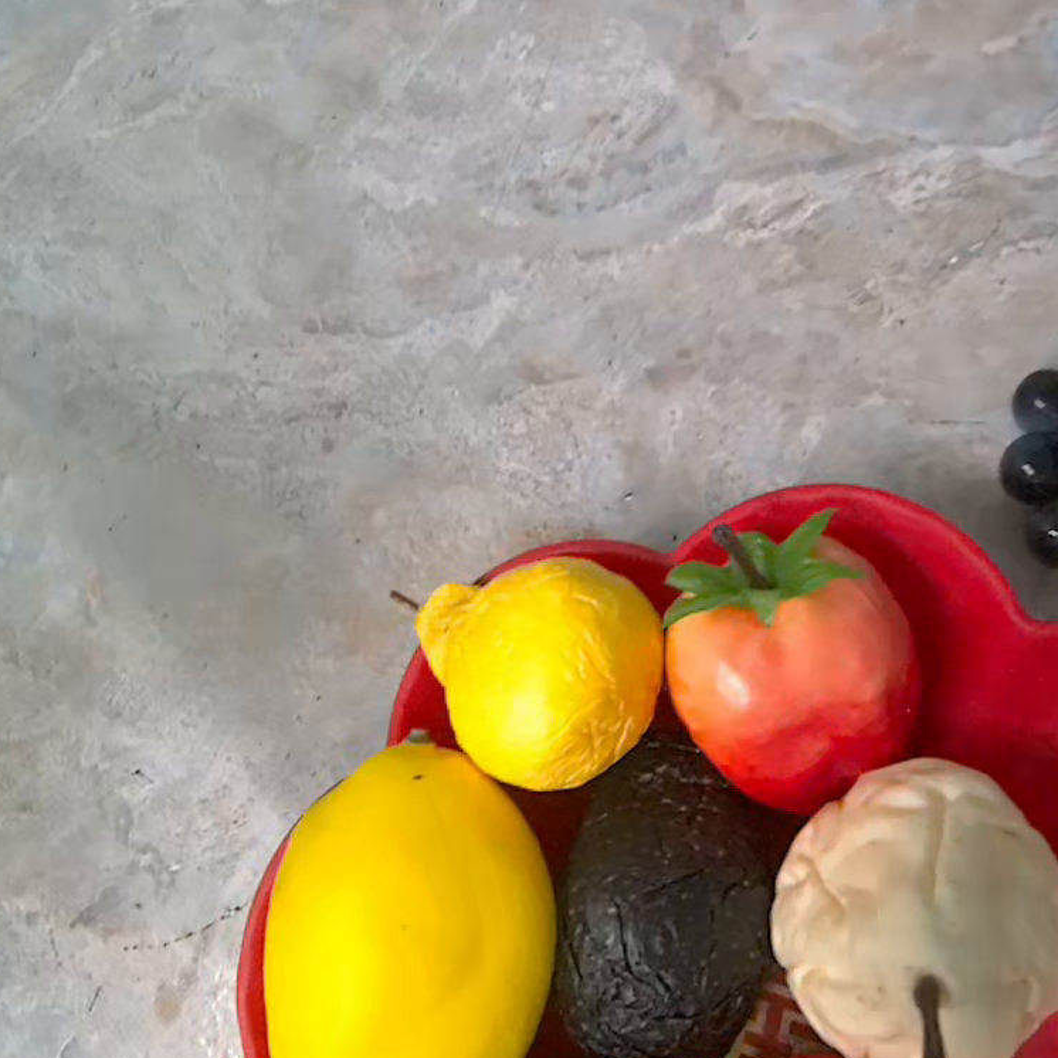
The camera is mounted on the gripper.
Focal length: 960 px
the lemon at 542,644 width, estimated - 0.051 meters
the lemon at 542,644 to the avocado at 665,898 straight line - 0.062 meters
